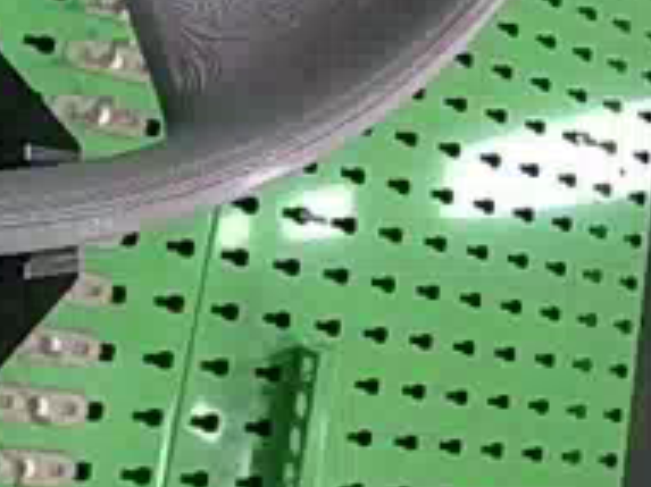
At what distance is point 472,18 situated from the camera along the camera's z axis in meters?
0.14

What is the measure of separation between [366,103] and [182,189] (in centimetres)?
3.7

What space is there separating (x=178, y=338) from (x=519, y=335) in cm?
35.2

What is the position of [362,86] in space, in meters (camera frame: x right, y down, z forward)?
(0.007, -0.029, 0.136)

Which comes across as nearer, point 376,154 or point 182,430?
point 182,430

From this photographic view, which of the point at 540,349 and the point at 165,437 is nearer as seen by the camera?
the point at 165,437

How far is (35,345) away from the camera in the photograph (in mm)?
627

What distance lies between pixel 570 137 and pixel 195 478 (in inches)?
21.02

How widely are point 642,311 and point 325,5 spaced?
2.862 ft

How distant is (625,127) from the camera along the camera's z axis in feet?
2.72

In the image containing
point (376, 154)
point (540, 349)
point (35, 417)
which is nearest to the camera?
point (35, 417)

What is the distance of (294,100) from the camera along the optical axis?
0.14m

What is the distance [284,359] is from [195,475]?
0.13m

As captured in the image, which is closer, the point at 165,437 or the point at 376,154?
the point at 165,437

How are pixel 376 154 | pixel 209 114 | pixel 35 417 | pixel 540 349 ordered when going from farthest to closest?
pixel 540 349 > pixel 376 154 > pixel 35 417 > pixel 209 114

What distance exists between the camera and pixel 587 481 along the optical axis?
0.79m

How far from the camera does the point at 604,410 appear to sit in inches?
31.62

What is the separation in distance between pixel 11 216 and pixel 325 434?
54.5 cm

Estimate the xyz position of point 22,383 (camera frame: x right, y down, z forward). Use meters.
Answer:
(-0.246, 0.114, 0.622)

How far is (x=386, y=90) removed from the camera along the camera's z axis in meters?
0.14

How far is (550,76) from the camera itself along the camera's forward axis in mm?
798

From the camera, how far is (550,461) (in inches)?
30.67

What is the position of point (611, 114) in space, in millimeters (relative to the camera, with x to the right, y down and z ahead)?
(331, -149, 823)
